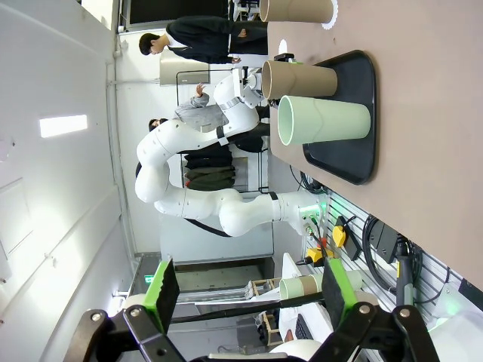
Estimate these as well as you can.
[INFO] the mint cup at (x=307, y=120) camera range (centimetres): 42.6
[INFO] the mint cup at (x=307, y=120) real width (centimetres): 7.3
